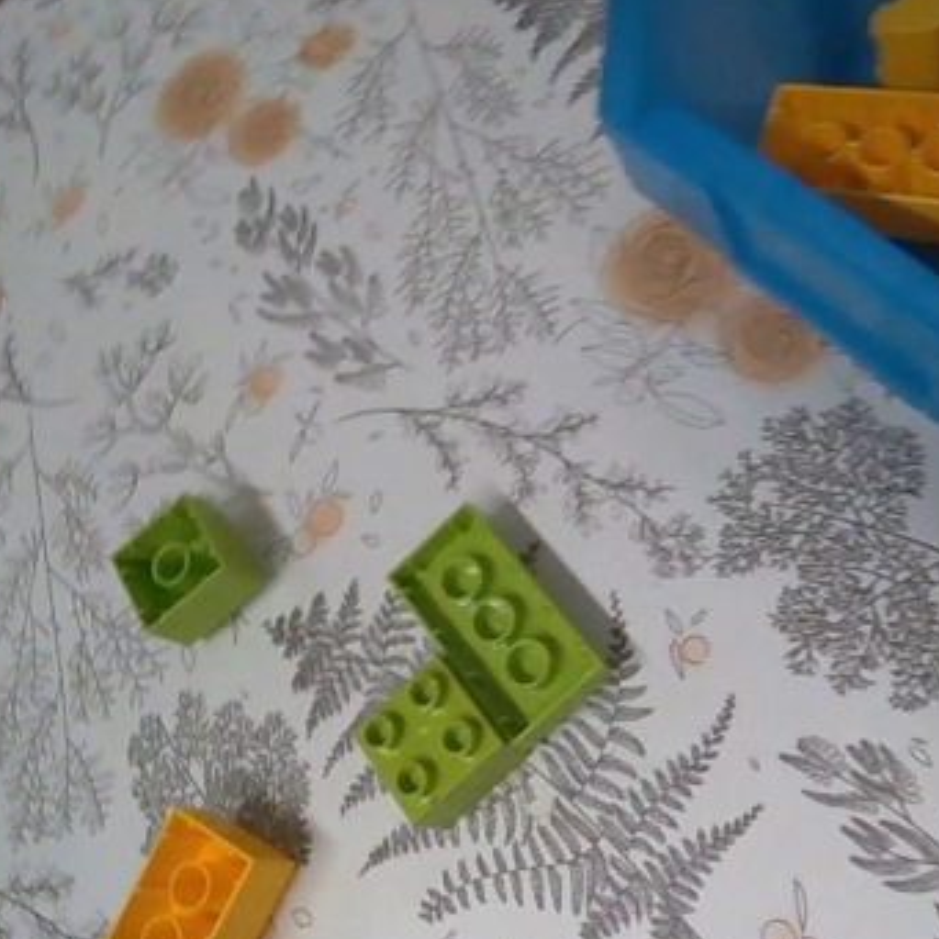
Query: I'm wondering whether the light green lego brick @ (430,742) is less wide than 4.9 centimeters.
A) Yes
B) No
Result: A) Yes
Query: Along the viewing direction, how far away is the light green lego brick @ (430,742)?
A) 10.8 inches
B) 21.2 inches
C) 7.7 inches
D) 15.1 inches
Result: A) 10.8 inches
